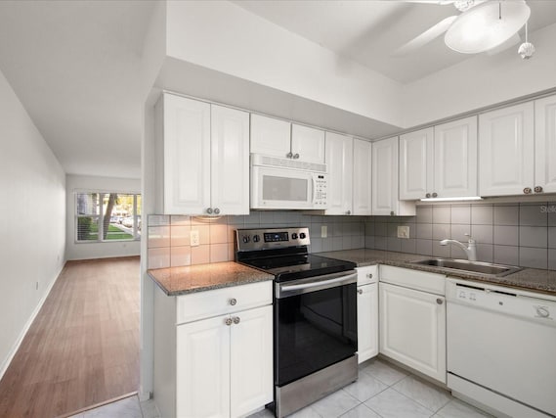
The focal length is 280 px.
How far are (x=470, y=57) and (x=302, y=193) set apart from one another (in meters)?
1.60

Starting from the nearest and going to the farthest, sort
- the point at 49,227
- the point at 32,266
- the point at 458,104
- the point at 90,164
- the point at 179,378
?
the point at 179,378
the point at 458,104
the point at 32,266
the point at 49,227
the point at 90,164

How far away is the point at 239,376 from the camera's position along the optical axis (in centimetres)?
163

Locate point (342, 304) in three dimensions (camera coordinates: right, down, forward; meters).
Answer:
(0.48, 0.72, 2.10)

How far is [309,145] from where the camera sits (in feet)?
7.85

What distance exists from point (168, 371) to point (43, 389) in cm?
129

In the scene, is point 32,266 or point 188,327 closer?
point 188,327

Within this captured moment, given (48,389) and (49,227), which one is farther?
(49,227)

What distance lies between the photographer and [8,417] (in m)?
1.72

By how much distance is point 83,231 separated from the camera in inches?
298

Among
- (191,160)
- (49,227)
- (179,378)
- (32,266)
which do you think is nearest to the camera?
(179,378)

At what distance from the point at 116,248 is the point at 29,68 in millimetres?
6891

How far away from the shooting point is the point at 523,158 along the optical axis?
6.45ft

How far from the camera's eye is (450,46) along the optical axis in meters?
1.26

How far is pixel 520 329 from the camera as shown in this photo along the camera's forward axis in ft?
5.55

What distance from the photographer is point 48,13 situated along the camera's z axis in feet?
5.05

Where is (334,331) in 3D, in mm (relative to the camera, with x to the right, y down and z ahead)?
(409, 894, 2037)

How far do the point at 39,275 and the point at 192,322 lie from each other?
3756 mm

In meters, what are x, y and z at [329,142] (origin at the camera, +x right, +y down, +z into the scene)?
(0.47, -0.61, 2.54)

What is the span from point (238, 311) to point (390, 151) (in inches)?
83.3

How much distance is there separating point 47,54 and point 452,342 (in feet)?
11.7

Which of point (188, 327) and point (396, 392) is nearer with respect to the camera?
point (188, 327)

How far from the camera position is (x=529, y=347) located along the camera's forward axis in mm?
1658
